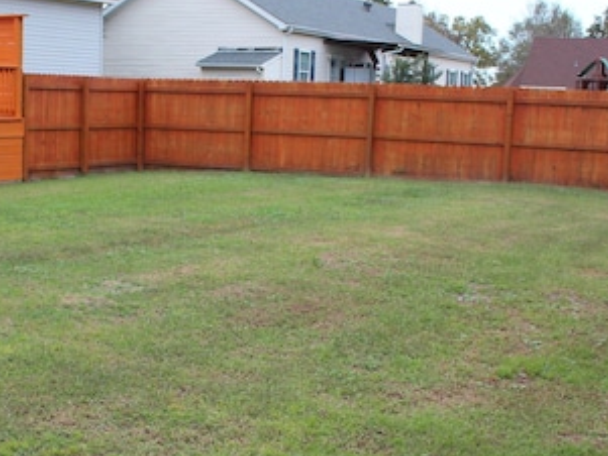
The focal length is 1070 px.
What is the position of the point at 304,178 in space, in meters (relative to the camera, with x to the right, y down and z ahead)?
(-0.01, -0.82, 17.96)

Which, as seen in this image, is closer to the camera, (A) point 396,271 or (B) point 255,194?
(A) point 396,271

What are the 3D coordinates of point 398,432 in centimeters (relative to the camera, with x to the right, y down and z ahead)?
(44, 95, 494)

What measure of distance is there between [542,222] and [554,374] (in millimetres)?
7080

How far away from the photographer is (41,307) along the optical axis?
6973 millimetres

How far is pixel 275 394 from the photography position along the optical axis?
5420 mm

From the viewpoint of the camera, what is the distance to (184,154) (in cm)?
1954

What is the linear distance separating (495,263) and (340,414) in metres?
4.86

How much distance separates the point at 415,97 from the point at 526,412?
1378 centimetres

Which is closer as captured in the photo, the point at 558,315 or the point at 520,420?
the point at 520,420

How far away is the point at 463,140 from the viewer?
18610 millimetres

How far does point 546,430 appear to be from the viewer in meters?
5.13

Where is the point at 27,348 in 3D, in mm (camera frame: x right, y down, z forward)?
(-1572, 681, 5934)

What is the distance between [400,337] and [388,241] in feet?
13.2

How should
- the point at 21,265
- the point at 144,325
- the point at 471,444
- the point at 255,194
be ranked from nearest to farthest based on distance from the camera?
the point at 471,444, the point at 144,325, the point at 21,265, the point at 255,194

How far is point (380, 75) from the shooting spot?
39.6m

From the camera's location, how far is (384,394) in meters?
5.55

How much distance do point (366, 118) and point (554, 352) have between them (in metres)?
12.6

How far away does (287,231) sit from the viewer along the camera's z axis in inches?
439

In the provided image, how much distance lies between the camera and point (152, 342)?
20.5 feet

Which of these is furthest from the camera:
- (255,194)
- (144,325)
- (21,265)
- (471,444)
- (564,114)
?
(564,114)

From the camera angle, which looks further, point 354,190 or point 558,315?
point 354,190

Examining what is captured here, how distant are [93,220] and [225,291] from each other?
3806 mm
